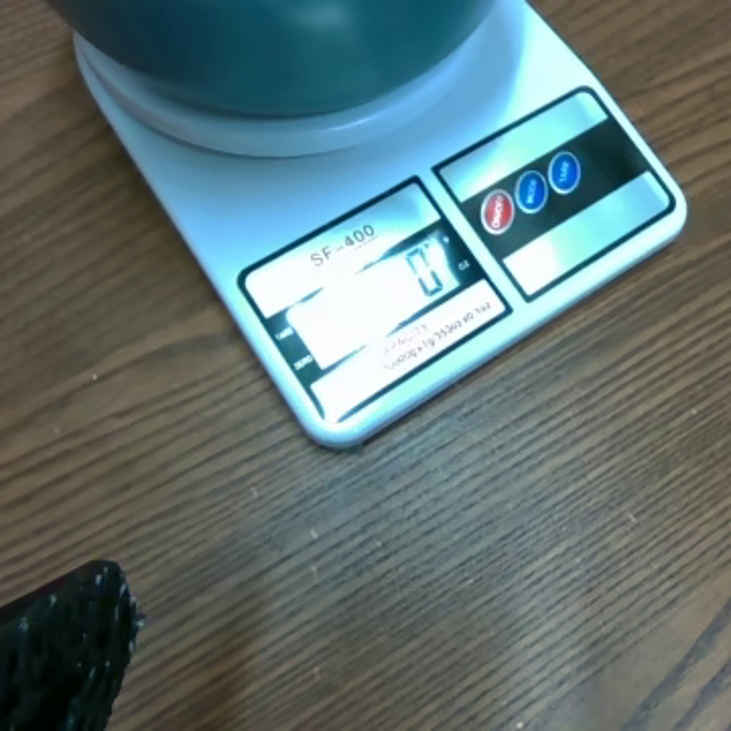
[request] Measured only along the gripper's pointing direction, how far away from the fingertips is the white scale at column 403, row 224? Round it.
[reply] 14 centimetres.
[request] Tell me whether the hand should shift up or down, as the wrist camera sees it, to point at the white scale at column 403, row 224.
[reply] Up.
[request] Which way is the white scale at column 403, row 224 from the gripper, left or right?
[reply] Left.
